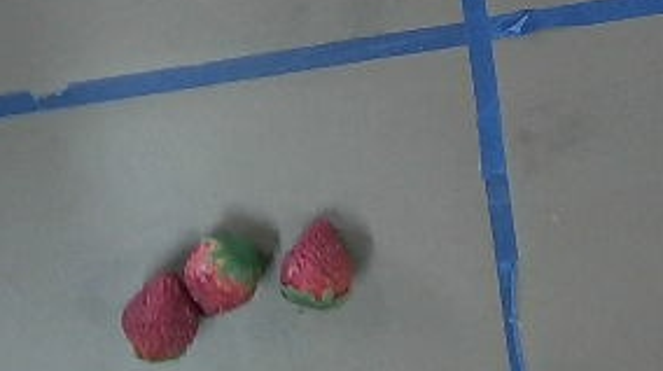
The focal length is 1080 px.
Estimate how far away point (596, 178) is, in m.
0.464
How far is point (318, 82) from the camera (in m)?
0.457
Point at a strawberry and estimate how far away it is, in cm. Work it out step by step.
Position in the image: (316, 271)
Edges: (296, 302), (342, 240)
Apparent span = sqrt((342 - 296)^2 + (302 - 240)^2) = 77 px
Real span: about 3.2 cm
Depth = focal length * real span / apparent span = 1080 * 3.2 / 77 = 44.9 cm
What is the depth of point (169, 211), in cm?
46.7
